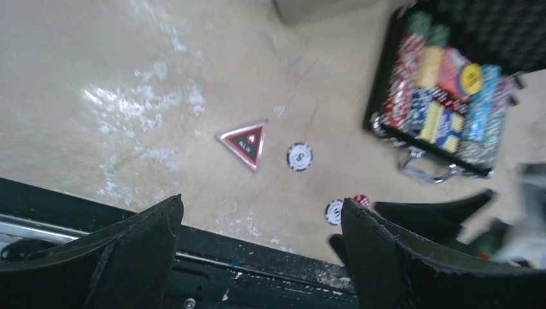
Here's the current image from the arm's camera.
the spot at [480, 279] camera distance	4.9 centimeters
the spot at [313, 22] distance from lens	38.9 centimeters
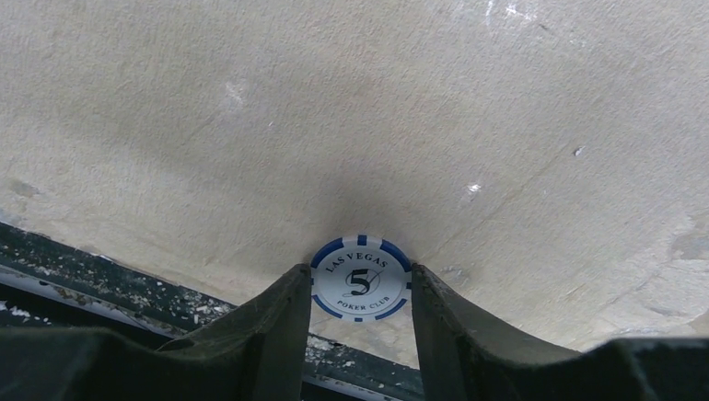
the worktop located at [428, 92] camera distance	11.9 centimeters
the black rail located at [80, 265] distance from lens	15.7 centimeters
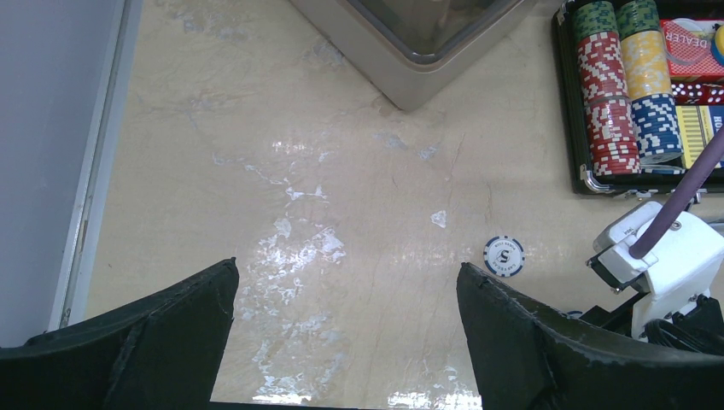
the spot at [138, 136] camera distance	37.9 centimeters
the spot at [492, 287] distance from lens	11.1 centimeters
